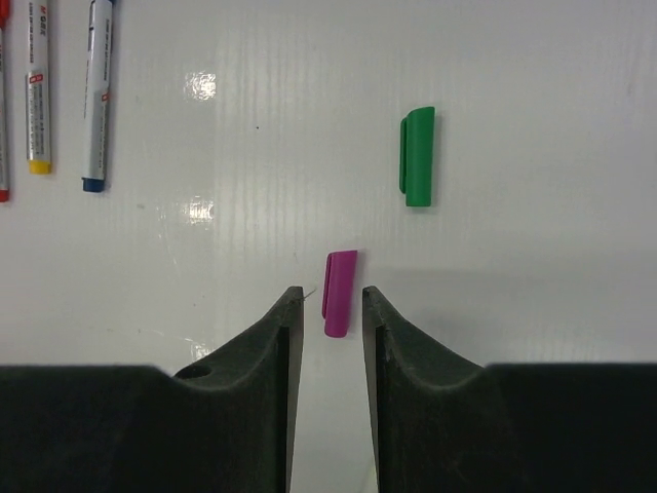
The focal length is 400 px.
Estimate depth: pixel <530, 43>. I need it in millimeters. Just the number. 163
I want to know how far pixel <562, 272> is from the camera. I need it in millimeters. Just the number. 168
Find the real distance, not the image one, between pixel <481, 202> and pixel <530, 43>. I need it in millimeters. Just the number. 67
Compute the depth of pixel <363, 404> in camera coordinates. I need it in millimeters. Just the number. 196
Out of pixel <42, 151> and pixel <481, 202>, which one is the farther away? pixel <42, 151>
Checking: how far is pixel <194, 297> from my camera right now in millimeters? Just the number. 215
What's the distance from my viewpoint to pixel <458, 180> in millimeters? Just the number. 175
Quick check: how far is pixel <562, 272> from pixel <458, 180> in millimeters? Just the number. 58
